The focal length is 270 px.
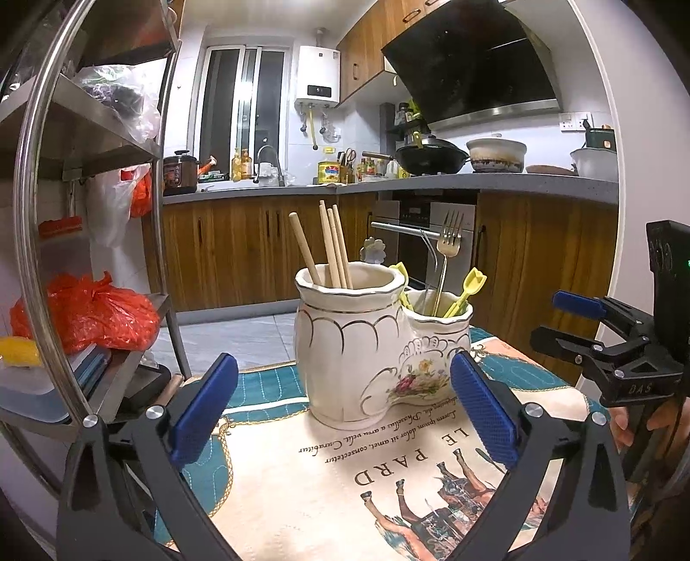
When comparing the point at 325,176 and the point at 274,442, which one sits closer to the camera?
the point at 274,442

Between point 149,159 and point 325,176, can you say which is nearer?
point 149,159

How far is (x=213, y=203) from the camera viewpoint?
131.5cm

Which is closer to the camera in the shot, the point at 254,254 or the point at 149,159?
the point at 149,159

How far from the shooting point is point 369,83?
1.37 metres

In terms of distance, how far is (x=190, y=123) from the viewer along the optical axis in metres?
1.49

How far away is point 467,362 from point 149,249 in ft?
5.38

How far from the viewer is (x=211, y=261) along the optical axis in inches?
55.10

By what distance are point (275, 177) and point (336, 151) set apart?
19.75 inches

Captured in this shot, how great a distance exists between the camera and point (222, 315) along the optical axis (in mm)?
1512

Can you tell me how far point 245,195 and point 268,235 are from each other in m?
0.27

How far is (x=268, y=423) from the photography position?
0.687ft

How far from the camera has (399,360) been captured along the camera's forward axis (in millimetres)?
194

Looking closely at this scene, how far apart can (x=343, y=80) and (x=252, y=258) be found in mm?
1545

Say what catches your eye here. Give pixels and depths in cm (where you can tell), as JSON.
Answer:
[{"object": "printed cloth", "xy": [302, 483], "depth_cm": 15.2}, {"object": "taller jar", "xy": [349, 341], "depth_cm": 17.6}, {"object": "wooden chopsticks", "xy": [334, 246], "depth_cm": 23.7}, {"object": "steel shelf rack", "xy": [26, 241]}]

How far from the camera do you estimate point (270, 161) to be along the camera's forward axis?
1878 millimetres

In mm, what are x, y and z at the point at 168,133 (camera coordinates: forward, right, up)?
(1369, -1231, 1065)

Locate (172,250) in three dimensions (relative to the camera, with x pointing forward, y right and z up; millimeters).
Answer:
(1292, -971, 186)
